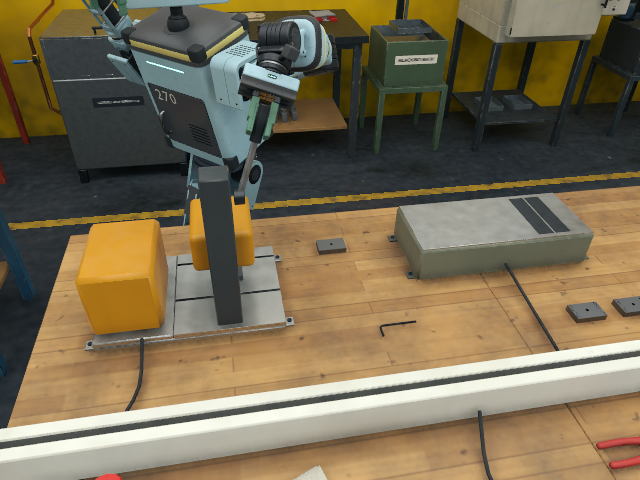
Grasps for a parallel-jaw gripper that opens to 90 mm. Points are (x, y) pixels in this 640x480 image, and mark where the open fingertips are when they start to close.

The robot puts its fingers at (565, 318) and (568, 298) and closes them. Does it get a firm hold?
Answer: No

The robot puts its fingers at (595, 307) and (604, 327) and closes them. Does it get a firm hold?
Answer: No

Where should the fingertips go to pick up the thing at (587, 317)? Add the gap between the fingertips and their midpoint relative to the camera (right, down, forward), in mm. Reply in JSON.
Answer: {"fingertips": [[577, 301], [596, 326]], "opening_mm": 90, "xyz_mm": [670, 186, 1314]}

